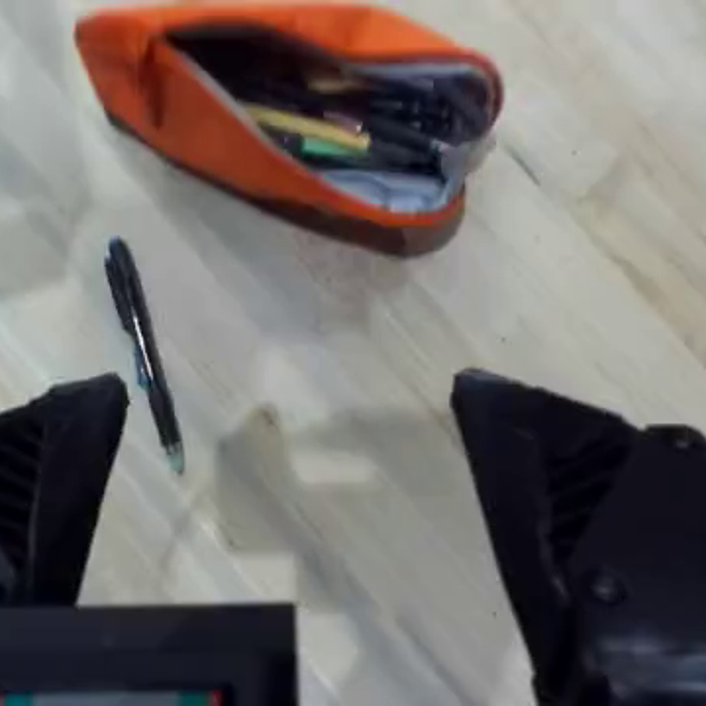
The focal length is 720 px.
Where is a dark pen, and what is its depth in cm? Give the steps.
Location: (122, 265)
Edge pixels: (113, 240), (177, 471)
Span in pixels = √((177 − 113)² + (471 − 240)²) = 240 px
Physical span ≈ 14.4 cm
Depth = focal length × physical span ÷ span in pixels = 720 × 14.4 ÷ 240 = 43.2 cm
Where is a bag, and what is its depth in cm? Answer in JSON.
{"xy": [322, 106], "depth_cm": 39.4}
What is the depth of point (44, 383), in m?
0.439
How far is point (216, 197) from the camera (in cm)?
43.7
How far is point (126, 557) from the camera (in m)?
0.427
